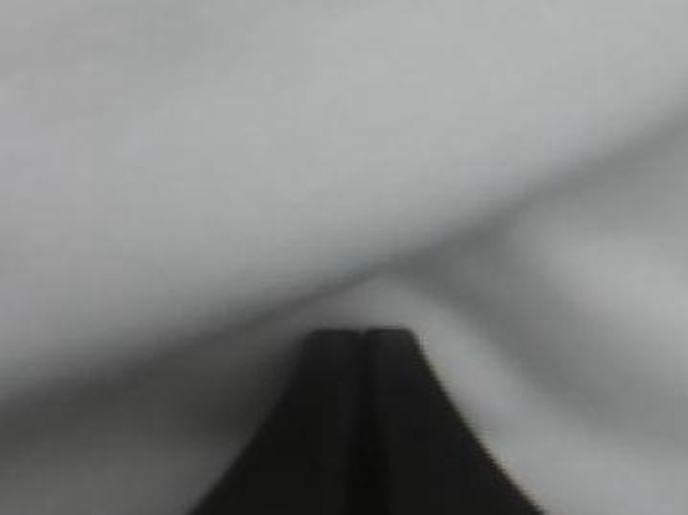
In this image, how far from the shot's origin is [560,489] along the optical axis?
0.119 m

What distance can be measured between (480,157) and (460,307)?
25 millimetres

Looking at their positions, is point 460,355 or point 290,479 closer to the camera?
point 290,479

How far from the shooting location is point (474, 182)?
0.101 metres

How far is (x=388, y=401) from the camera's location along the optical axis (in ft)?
0.324

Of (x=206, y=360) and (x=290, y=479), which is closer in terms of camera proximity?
(x=290, y=479)

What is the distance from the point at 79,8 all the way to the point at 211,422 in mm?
50

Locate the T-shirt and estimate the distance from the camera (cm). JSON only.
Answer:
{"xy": [332, 25], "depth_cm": 10.0}

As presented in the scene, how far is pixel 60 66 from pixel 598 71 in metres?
0.058

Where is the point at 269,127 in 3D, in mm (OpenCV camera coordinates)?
(-8, -14, 99)

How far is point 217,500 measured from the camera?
0.082m

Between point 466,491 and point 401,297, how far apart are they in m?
0.038

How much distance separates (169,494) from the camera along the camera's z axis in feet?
0.378

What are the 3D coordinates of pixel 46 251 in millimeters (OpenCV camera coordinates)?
(-30, -1, 97)

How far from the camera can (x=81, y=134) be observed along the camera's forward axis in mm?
98

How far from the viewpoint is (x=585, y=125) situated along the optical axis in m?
0.102

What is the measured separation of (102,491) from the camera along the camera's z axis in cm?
11.4
